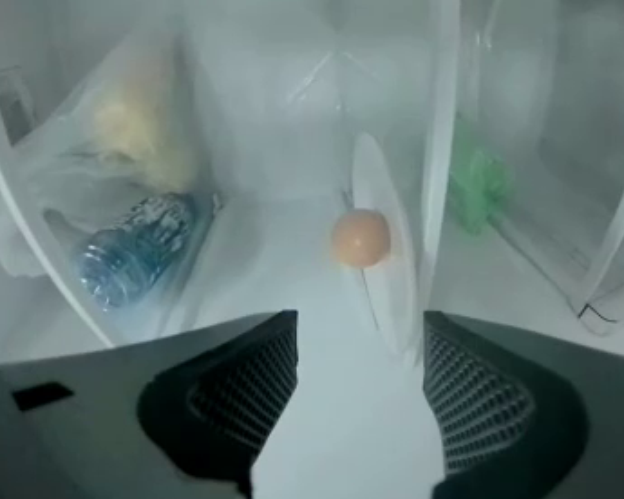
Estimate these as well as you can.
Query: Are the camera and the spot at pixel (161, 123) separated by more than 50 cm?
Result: no
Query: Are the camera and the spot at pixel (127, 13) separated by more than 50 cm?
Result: no
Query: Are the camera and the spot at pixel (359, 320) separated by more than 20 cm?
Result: yes
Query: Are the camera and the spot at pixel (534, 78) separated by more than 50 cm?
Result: no
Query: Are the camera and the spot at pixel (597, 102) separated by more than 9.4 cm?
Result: yes
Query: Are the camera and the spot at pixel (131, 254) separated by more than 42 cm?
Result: no
